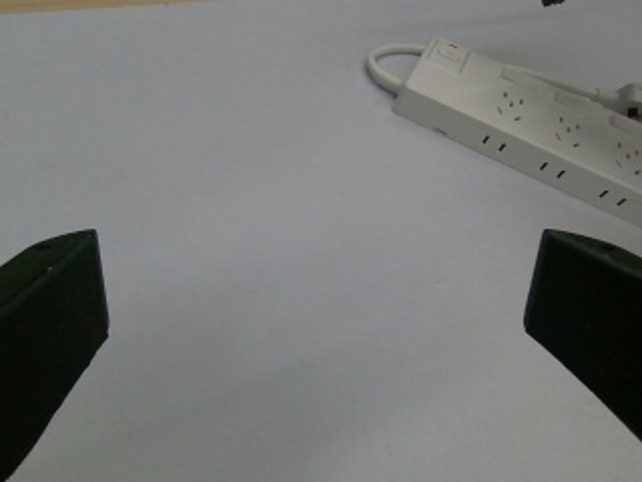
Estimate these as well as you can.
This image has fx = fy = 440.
| camera range gap the spot at pixel column 167, row 31 over the spot at pixel column 67, row 201 | 10.4 centimetres. |
| distance from the spot at pixel column 35, row 358 to the power strip at column 546, row 131 | 34.5 centimetres. |
| proximity winner the spot at pixel column 245, row 326 vs the power strip at column 546, row 131 | The spot at pixel column 245, row 326. |
| more distant of the spot at pixel column 295, row 223 / the spot at pixel column 239, row 105 | The spot at pixel column 239, row 105. |
| true distance the spot at pixel column 245, row 326 to the spot at pixel column 239, row 105 | 16.4 centimetres. |
| the spot at pixel column 35, row 358 distance from viewpoint | 6.6 centimetres. |
